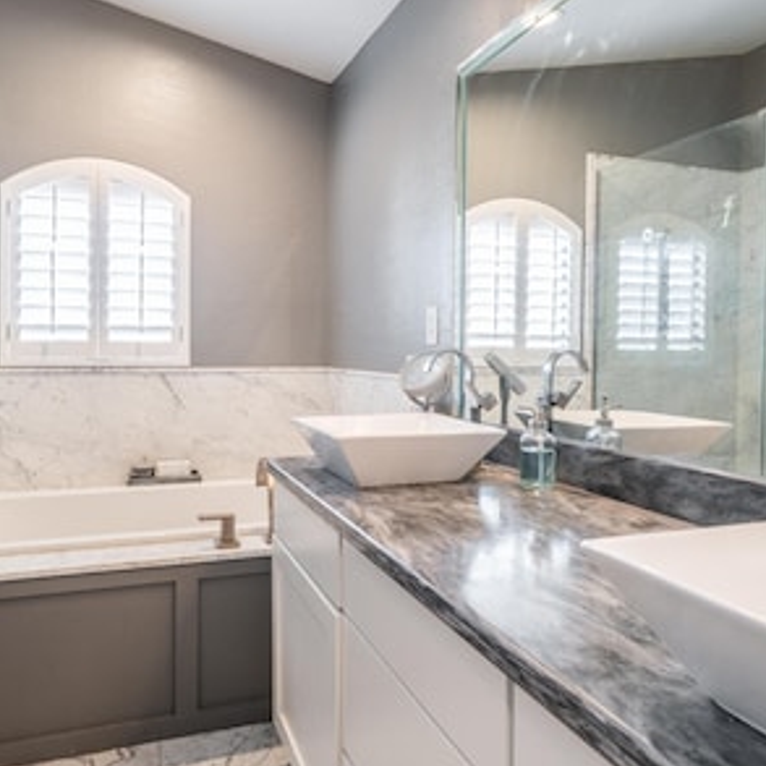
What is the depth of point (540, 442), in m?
1.538
